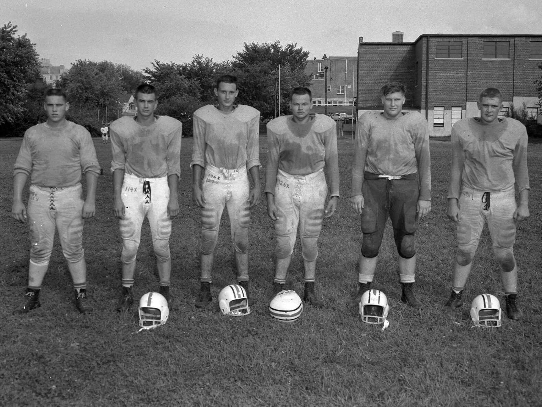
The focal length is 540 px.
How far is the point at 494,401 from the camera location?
4313 mm

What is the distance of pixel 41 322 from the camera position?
19.4ft

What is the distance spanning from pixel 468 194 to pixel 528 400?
7.77 ft

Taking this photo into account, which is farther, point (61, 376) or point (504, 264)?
point (504, 264)

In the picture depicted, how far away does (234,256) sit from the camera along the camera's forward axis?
760cm

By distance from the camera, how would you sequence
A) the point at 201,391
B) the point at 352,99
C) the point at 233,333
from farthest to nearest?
the point at 352,99, the point at 233,333, the point at 201,391

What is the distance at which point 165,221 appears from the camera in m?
6.19

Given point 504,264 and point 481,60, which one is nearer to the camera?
point 504,264

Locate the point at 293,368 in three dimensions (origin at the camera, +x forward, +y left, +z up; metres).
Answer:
(4.89, -0.20, -1.50)

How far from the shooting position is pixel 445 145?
37.5m

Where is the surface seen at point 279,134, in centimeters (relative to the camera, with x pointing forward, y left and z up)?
(621, -9, 80)

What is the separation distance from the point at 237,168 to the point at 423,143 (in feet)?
7.07

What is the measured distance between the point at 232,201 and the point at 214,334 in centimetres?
155

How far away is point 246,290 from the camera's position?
6.50m

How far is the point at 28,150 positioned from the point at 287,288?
3.56m

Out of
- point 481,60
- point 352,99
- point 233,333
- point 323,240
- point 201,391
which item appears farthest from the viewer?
point 352,99

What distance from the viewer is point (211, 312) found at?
6.22 meters

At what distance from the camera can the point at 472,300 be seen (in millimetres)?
6565

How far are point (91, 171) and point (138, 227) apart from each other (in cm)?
83

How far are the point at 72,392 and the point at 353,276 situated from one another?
14.1ft

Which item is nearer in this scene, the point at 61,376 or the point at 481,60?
the point at 61,376

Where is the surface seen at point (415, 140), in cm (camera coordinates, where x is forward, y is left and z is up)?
(613, -165, 72)

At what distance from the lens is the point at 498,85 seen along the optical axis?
167ft
